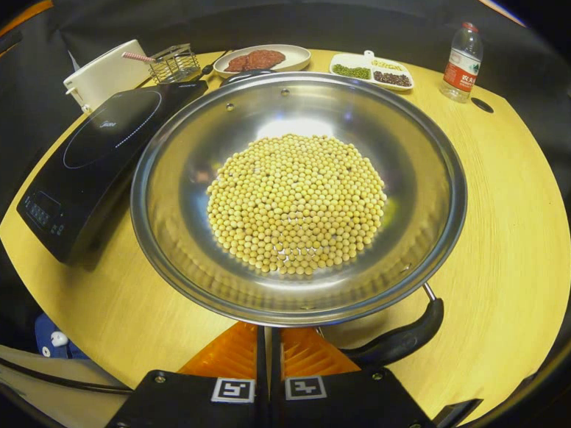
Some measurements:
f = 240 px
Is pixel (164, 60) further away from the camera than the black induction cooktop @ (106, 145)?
yes
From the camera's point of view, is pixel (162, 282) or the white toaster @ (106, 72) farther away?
the white toaster @ (106, 72)
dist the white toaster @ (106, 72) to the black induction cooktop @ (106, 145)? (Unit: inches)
12.8 in
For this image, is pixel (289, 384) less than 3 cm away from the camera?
no
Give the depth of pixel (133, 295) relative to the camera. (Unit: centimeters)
18.0 cm
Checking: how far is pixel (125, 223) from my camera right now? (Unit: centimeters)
22.2 cm
